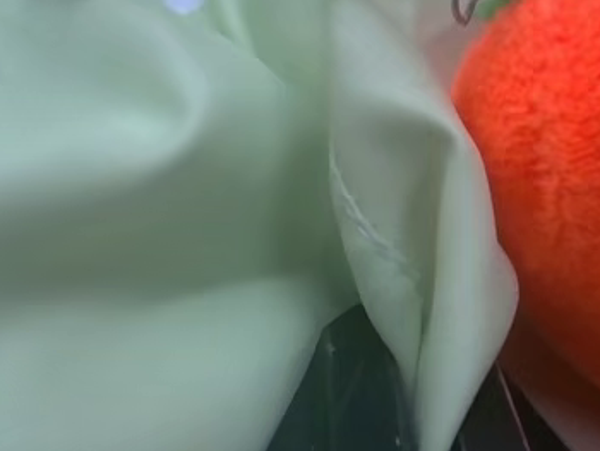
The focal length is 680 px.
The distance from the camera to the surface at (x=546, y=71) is 3.0 inches.
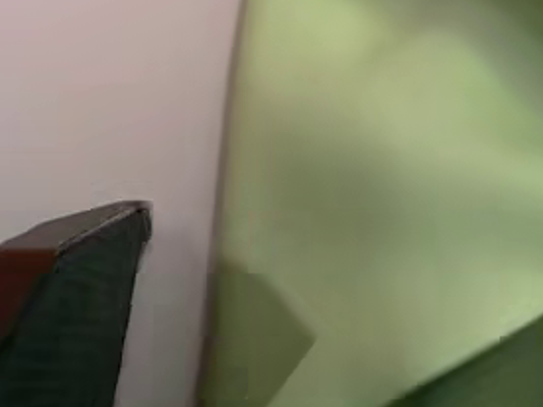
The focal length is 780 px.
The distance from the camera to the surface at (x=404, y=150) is 3.5 inches.
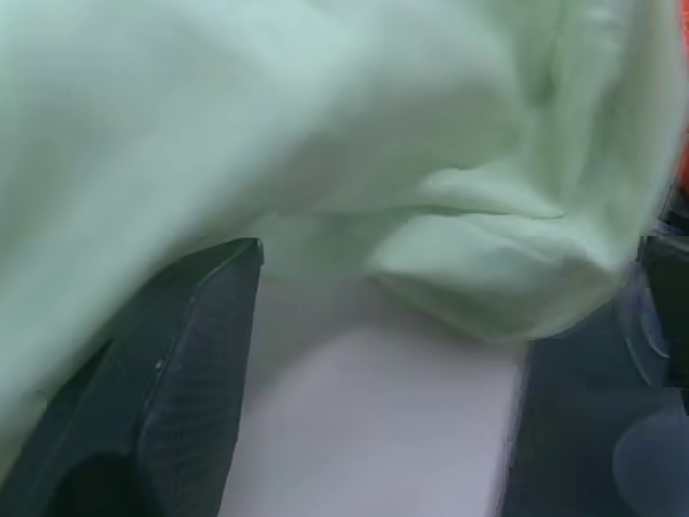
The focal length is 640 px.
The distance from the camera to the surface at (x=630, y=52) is 4.8 inches.
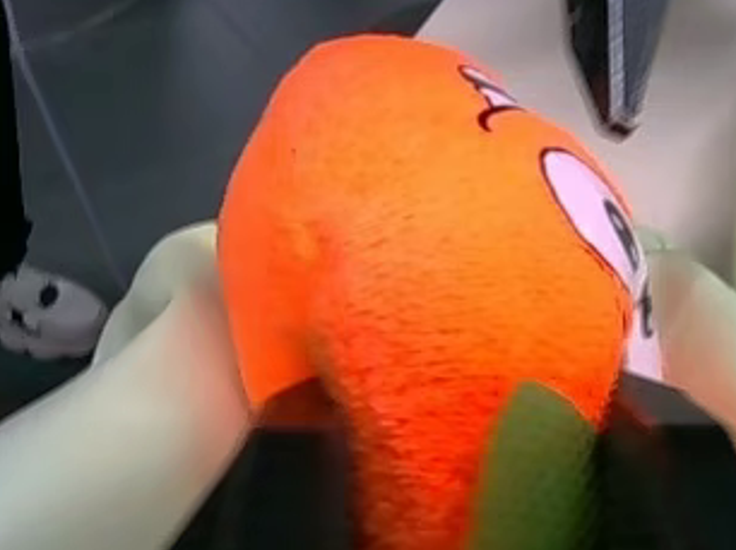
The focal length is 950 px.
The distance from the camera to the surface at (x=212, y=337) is 4.6 inches.
